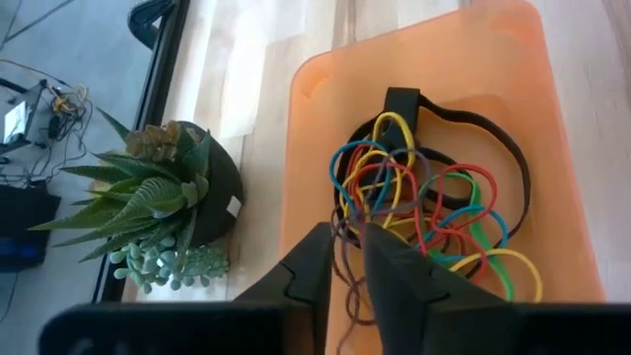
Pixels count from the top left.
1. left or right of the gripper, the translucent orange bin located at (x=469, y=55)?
right
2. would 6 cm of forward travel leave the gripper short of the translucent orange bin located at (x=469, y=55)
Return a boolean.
True
